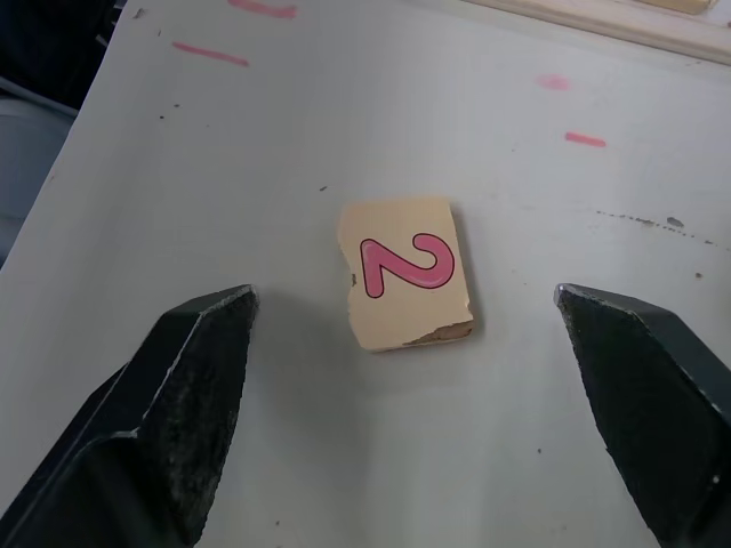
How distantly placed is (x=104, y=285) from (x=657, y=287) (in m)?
0.133

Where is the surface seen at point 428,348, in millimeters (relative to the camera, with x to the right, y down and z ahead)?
(15, 17, 102)

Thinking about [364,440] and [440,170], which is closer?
[364,440]

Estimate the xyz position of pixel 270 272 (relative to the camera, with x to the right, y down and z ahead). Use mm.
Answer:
(-22, 0, 106)

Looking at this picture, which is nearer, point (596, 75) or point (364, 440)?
point (364, 440)

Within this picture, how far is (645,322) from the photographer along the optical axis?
73 mm

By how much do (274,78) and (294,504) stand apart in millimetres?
107

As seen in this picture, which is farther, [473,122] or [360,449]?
[473,122]

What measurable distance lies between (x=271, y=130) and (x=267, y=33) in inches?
1.32

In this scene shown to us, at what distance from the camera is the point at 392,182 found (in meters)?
0.116

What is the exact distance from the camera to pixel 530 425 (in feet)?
0.321

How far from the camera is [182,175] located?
0.373 feet

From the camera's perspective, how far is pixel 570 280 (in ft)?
0.359

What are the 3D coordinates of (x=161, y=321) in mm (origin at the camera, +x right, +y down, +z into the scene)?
(-33, 8, 72)

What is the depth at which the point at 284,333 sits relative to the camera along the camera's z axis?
10.2 centimetres

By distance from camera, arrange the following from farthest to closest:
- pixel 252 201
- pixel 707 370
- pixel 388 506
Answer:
pixel 252 201, pixel 388 506, pixel 707 370

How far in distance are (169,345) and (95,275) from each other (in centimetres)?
5.2

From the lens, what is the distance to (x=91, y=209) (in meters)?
0.110

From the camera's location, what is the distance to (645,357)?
71mm

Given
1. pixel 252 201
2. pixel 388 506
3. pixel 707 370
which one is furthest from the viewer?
pixel 252 201

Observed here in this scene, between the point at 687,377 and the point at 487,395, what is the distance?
1.69 inches

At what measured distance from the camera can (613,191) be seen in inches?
4.66

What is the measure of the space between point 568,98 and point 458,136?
0.035m
